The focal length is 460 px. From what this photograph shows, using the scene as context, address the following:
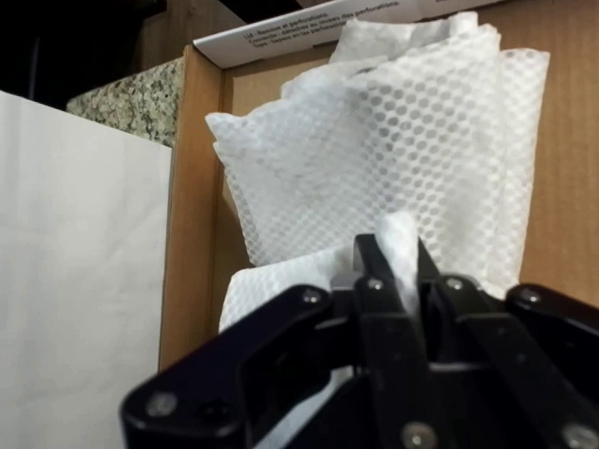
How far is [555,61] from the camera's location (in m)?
0.255

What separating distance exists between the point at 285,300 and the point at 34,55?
4.569 feet

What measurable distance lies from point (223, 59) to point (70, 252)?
0.600 feet

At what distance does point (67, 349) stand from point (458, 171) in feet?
0.762

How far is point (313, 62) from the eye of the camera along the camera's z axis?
1.088 feet

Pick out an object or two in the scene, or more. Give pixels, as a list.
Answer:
- white cloth (282, 281)

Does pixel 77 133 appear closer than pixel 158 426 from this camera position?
No

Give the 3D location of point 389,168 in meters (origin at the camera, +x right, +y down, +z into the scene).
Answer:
(0.040, -0.025, 0.203)

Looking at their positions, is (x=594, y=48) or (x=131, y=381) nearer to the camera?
(x=594, y=48)

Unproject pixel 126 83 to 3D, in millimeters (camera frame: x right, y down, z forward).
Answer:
(-164, -134, 438)

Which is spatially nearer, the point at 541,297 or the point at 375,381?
the point at 375,381

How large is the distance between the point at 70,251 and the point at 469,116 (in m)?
0.227

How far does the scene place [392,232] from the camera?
0.514 ft

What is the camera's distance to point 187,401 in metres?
0.086

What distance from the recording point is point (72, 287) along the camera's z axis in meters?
0.268

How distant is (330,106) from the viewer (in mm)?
207

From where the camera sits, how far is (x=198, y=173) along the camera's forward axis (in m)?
0.346

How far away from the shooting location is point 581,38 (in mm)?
250
